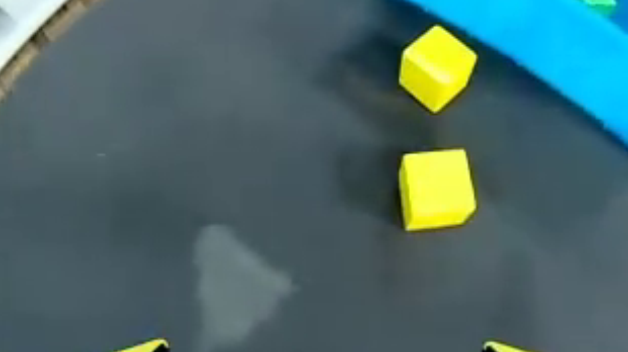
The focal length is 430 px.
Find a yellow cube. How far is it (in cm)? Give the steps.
Pixel: (436, 189)
Edges: (402, 193), (471, 185)
Apparent span = √((471 − 402)² + (193 − 185)²) = 69 px
Real span ≈ 3.3 cm
Distance from the camera = focal length × real span ÷ apparent span = 430 × 3.3 ÷ 69 = 20.6 cm
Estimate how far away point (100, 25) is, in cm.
28.0
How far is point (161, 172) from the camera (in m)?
0.24
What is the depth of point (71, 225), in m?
0.23
